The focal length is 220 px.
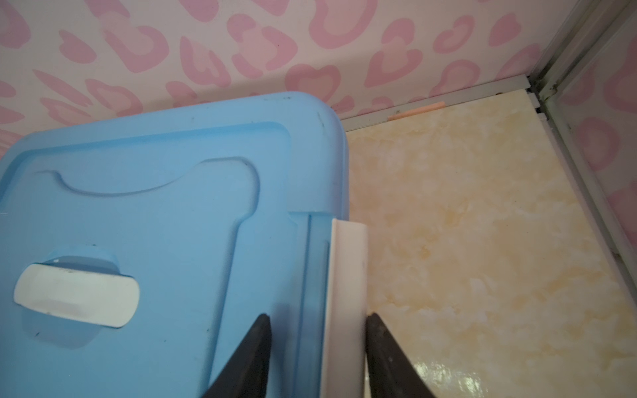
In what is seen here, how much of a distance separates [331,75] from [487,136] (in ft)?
0.667

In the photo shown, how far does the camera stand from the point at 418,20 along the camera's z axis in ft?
0.760

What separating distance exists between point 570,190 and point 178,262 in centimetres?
35.4

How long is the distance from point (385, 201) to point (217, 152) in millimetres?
205

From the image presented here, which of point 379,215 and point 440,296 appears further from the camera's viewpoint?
point 379,215

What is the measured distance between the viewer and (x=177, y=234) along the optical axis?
0.126m

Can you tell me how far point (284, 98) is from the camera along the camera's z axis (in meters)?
0.129

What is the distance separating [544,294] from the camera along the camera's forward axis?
0.686 feet

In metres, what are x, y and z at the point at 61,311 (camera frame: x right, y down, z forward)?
(-0.149, 0.061, 0.129)

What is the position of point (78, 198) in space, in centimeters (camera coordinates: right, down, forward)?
(-17.4, -0.1, 16.3)

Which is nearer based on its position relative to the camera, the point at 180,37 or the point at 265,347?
the point at 265,347

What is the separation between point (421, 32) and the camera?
0.799 ft

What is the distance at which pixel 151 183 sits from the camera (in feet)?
0.484

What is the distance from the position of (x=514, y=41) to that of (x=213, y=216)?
0.363m

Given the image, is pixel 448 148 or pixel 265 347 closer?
pixel 265 347

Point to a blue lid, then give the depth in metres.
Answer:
(138, 206), 0.143 metres

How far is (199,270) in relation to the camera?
0.115m

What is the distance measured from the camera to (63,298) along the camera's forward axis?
0.132m
